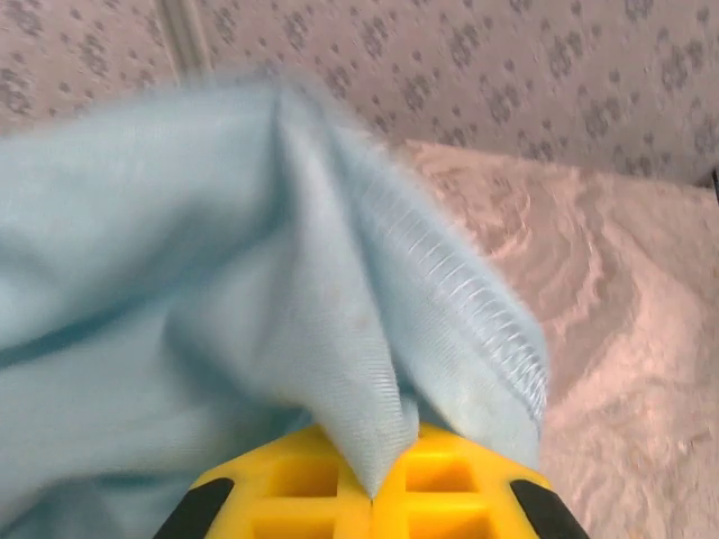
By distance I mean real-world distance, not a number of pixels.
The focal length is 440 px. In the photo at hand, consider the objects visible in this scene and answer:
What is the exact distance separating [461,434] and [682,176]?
1.944ft

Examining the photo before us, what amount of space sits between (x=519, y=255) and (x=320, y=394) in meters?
0.366

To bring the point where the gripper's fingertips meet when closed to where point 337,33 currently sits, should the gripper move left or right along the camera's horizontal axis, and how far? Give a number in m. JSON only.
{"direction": "left", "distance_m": 0.037}

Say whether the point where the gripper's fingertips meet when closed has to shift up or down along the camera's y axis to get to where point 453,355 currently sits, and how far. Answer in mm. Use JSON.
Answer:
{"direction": "up", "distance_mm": 20}

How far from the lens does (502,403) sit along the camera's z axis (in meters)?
0.081

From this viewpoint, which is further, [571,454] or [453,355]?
[571,454]

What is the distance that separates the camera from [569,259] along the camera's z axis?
0.395 metres

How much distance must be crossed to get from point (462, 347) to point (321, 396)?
2.7 centimetres

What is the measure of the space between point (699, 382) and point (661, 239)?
0.156 meters

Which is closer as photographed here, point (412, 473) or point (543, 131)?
point (412, 473)

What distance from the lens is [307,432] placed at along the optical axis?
7.9 cm

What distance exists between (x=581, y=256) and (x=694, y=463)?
0.185 m

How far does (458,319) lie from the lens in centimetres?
7.8

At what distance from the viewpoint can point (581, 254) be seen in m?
0.400

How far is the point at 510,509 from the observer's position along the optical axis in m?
0.057

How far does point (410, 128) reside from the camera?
2.056ft

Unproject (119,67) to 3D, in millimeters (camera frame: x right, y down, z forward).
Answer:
(-331, -273, 588)

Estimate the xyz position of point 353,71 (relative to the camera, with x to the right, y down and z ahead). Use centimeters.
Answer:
(-1.6, -27.3, 60.3)

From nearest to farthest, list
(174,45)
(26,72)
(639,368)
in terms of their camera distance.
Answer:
(639,368) < (26,72) < (174,45)

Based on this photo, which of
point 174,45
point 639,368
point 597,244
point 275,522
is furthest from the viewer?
point 174,45

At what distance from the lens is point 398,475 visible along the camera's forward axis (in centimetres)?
6.6

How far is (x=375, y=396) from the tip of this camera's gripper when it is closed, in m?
0.031

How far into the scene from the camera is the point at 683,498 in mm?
253

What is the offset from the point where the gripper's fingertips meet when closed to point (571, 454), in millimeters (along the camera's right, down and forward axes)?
(128, 80, 180)

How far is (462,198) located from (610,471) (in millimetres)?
287

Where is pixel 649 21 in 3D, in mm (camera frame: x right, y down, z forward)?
(289, -252, 442)

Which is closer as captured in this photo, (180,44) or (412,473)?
(412,473)
